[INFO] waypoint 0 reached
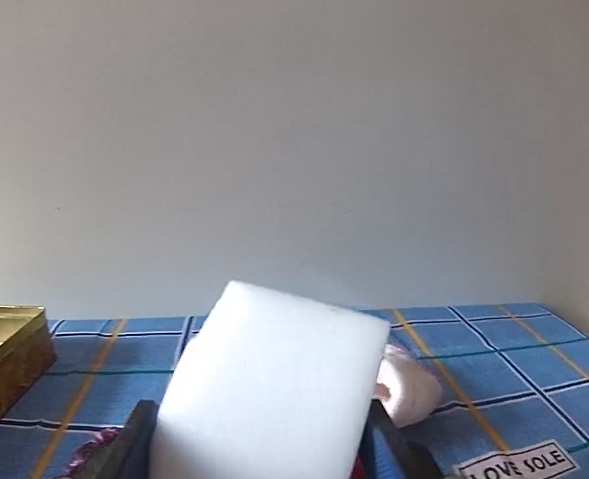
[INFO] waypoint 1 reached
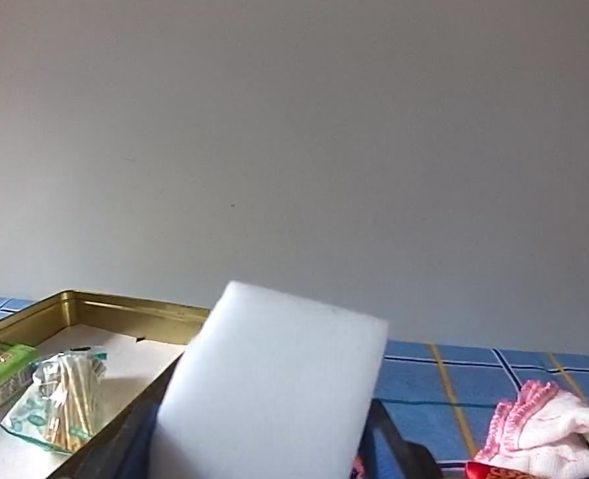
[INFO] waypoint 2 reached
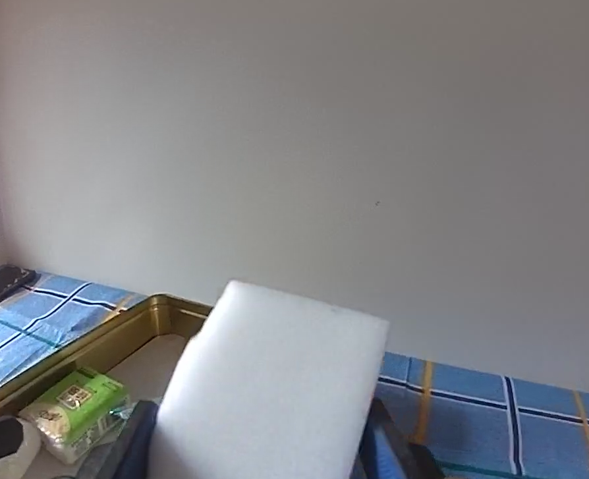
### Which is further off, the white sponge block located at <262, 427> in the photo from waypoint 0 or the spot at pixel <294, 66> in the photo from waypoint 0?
the spot at pixel <294, 66> in the photo from waypoint 0

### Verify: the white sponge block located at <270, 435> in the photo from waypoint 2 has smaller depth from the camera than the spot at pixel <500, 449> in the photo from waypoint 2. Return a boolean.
true

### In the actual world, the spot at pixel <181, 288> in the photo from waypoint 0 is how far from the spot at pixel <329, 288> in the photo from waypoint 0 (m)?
0.167 m

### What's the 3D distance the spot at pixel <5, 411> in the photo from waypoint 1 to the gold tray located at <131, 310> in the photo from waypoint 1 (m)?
0.168 m

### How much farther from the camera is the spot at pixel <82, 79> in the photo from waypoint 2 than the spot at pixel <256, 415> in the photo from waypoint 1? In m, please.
0.284 m

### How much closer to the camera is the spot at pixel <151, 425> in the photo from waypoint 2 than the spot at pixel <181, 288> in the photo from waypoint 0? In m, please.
0.342 m

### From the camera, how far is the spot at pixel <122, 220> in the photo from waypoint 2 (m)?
0.418 m

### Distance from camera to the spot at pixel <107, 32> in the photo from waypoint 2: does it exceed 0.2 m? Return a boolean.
true

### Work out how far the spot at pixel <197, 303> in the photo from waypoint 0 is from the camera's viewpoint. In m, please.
0.442 m

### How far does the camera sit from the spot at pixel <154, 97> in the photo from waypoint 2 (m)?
0.363 m

